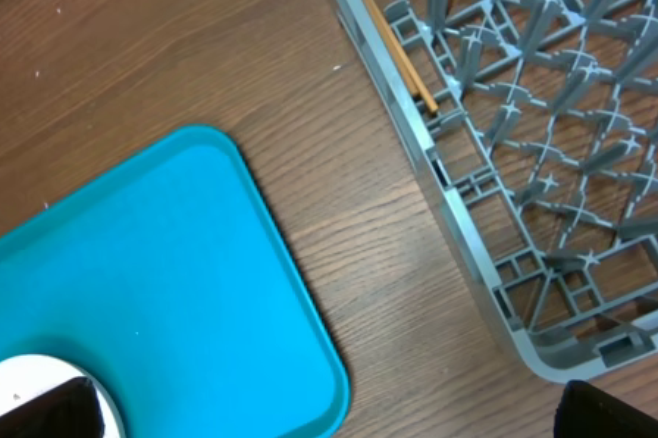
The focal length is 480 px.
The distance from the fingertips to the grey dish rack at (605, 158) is 12.6 inches.
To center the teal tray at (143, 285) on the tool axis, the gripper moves 7.0 inches left and 6.5 inches down.
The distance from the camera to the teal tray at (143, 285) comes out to 17.8 inches.
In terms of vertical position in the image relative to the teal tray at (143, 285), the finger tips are further down.
